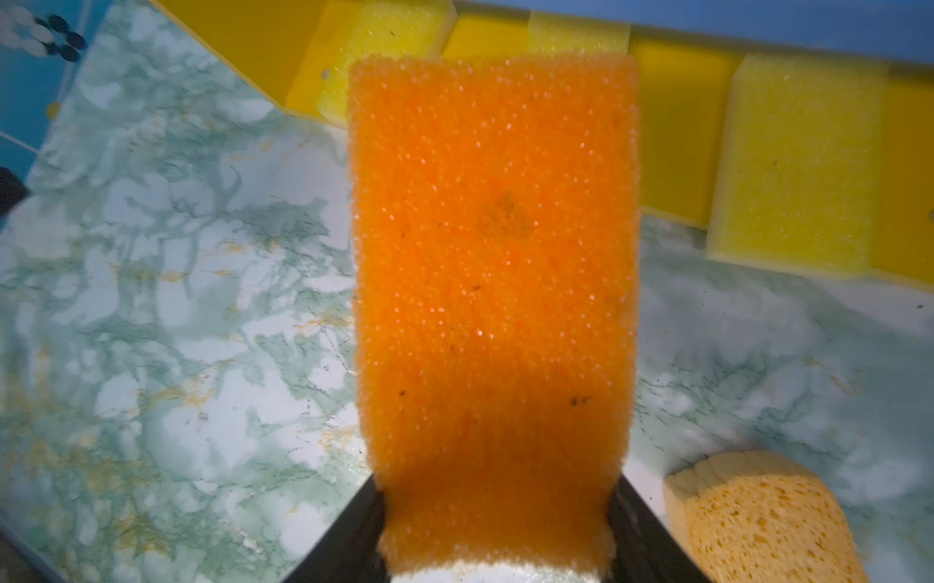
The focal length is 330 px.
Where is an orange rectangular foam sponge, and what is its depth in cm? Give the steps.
Location: (494, 159)
Edges: (356, 318), (637, 312)
Apparent size = √((637 − 356)² + (318 − 312)²) = 281 px
Actual size ≈ 6.5 cm
Distance from the camera = focal length × actual size ÷ apparent size = 330 × 6.5 ÷ 281 = 7.6 cm
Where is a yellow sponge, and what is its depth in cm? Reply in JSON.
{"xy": [397, 29], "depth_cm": 24.1}
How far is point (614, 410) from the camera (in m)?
0.075
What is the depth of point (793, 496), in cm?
15.6
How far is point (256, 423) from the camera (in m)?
0.251
